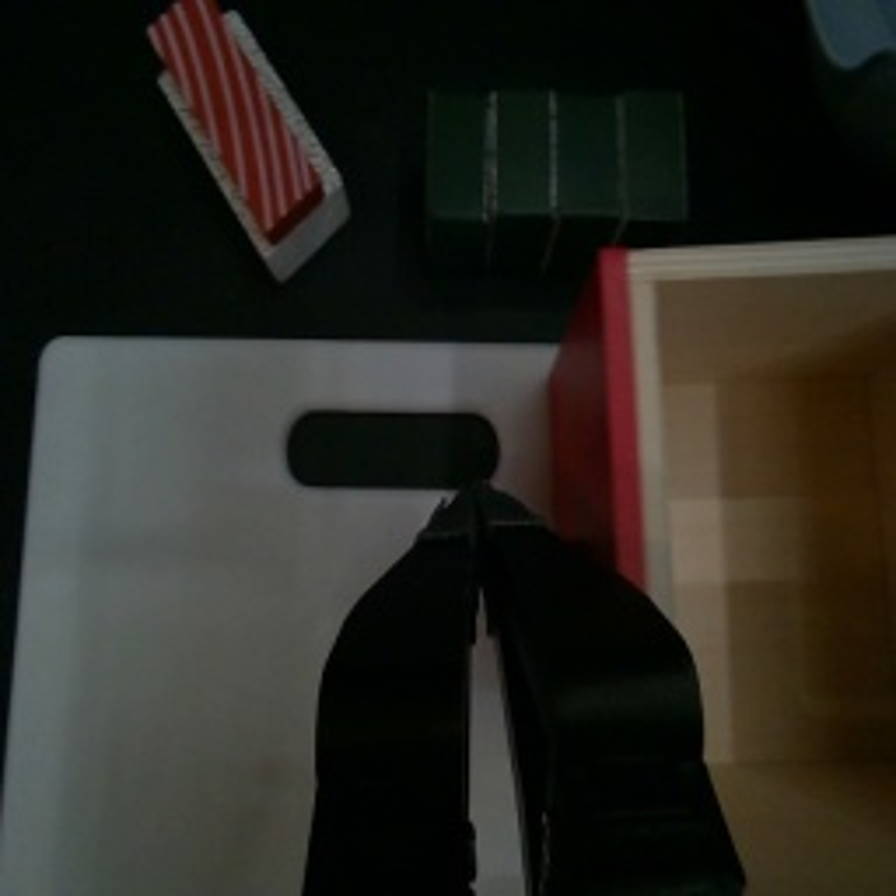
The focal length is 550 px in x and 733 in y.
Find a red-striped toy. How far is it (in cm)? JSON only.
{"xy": [246, 134], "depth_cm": 20.8}
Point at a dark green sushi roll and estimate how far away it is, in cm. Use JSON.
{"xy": [544, 159], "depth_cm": 18.9}
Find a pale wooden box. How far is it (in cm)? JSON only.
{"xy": [754, 456], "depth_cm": 21.3}
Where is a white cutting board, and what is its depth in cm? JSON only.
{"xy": [211, 596], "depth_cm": 21.7}
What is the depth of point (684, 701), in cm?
7.0
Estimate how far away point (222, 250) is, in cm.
22.8
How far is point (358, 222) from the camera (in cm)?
22.8
